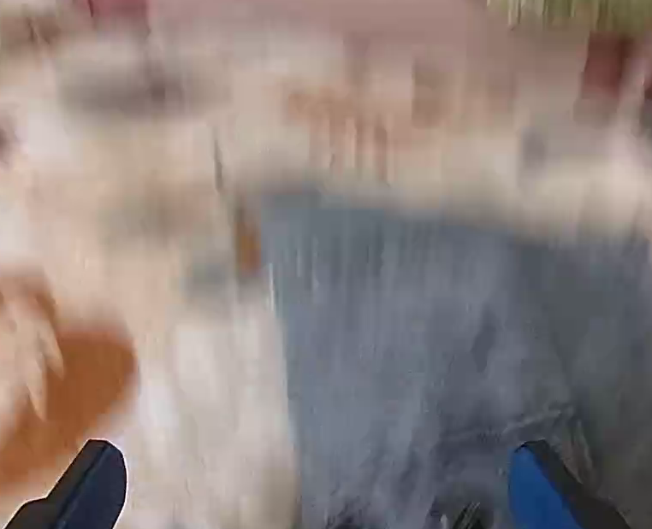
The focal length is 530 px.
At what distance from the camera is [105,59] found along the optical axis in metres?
0.478

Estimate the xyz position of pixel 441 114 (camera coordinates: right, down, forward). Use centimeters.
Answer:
(11.5, -15.2, 50.6)

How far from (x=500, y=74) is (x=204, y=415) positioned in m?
0.664

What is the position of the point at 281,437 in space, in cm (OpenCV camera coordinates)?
(-1.6, 6.2, 18.1)

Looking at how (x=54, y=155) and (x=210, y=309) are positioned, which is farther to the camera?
(x=54, y=155)

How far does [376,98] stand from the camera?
501mm

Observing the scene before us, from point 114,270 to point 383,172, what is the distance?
0.208 metres

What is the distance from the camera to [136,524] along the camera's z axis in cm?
14.1

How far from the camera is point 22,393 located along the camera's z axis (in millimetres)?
167

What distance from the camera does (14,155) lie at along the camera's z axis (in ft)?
0.975

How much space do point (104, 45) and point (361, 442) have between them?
52.3 cm

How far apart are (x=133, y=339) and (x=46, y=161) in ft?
0.557

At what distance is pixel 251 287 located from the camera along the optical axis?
24.6 centimetres

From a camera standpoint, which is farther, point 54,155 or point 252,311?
point 54,155

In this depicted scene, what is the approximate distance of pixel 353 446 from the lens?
182 millimetres

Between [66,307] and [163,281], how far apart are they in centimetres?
4.7

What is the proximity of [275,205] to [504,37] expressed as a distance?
52.6 cm

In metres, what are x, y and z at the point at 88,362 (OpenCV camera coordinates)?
(-0.092, 0.037, 0.187)

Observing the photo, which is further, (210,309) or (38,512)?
(210,309)

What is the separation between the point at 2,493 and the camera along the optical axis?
0.440 ft

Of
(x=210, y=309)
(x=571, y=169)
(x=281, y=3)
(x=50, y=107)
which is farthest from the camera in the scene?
(x=281, y=3)

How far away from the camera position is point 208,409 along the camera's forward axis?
0.184m

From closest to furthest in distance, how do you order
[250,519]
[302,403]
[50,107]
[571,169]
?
[250,519] < [302,403] < [50,107] < [571,169]
